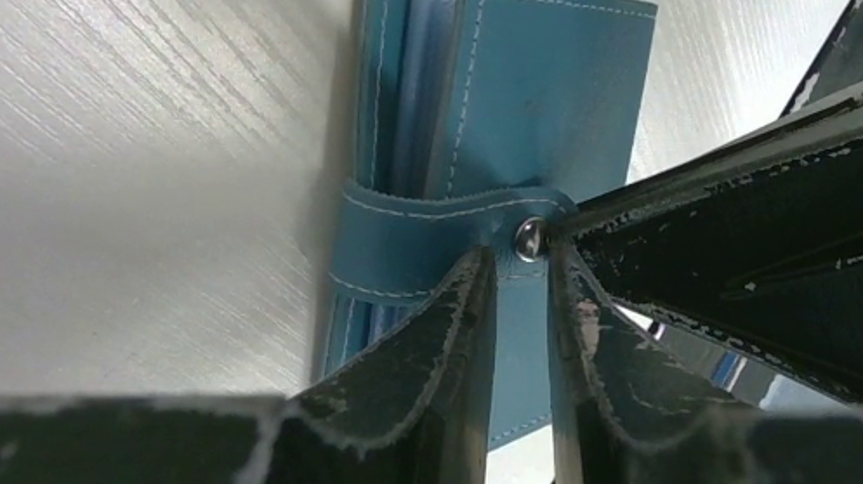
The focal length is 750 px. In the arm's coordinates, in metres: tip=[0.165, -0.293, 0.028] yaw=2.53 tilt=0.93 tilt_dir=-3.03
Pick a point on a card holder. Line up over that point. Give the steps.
Card holder: at (527, 120)
Spot straight below the gripper: (436, 221)
Error right in the image ≈ 0.013 m
Error up in the image ≈ 0.024 m
Image right, in the arm's axes = (cos(yaw), sin(yaw)) = (cos(2.53), sin(2.53)) = (-0.819, 0.574)
Image up, in the arm's axes = (-sin(yaw), cos(yaw)) = (-0.574, -0.819)
Move = error right · image right + error up · image up = 0.013 · (-0.819, 0.574) + 0.024 · (-0.574, -0.819) = (-0.024, -0.012) m
Goal = tip + move = (0.165, -0.293) + (-0.024, -0.012) = (0.141, -0.305) m
Distance to move = √((-0.024)² + (-0.012)²) = 0.027 m
Lined up already (within 0.02 m)? 0.027 ≥ 0.02, so no
